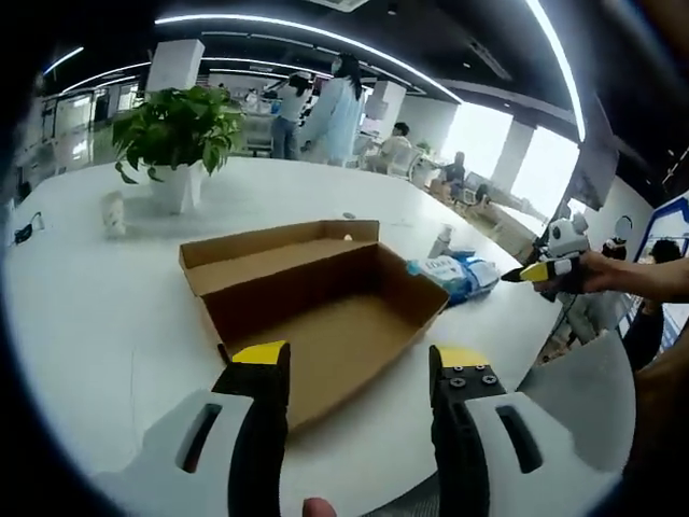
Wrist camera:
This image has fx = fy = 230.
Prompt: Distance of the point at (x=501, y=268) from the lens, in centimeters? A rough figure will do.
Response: about 69 cm

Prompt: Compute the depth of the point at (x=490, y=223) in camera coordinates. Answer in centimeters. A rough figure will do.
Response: about 396 cm

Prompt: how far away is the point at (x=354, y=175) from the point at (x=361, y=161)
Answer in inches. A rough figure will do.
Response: about 76 in

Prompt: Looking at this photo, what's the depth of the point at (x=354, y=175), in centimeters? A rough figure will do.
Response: about 111 cm

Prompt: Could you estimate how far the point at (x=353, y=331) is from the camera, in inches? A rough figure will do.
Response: about 13 in

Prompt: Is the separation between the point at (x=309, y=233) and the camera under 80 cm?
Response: yes

